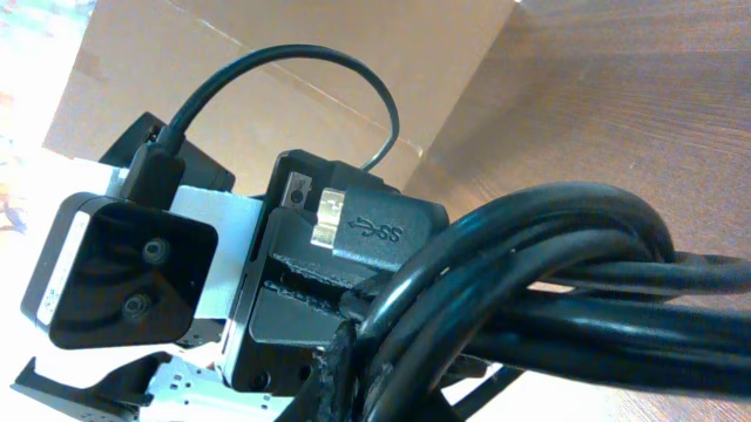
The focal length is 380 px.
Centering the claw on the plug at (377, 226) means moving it 0.1 cm right and 2.1 cm up.
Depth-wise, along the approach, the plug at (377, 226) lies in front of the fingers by 2.7 cm.
